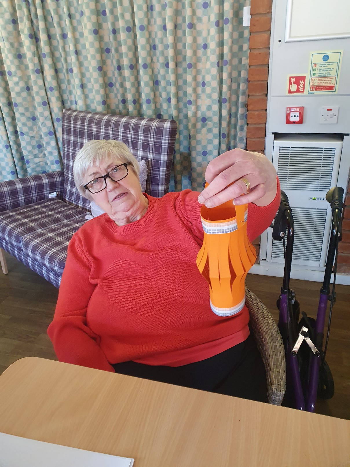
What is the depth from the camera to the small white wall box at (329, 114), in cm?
179.2
